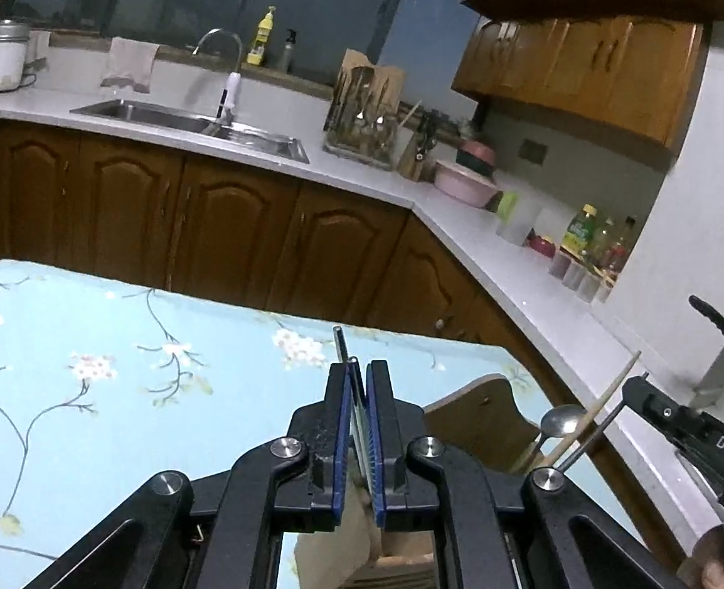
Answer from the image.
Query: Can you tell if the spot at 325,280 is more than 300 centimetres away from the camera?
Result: No.
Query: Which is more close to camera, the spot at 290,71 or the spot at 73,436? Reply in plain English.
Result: Of the spot at 290,71 and the spot at 73,436, the lower depth value goes to the spot at 73,436.
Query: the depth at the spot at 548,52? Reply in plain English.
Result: The image puts the spot at 548,52 at a depth of 102.2 centimetres.
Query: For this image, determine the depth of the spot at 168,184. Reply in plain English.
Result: By my estimate, the spot at 168,184 is 99.9 centimetres from the camera.
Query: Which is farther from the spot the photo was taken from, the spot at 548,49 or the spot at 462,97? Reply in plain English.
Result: In terms of distance to the camera, between the spot at 548,49 and the spot at 462,97 the larger belongs to the spot at 462,97.
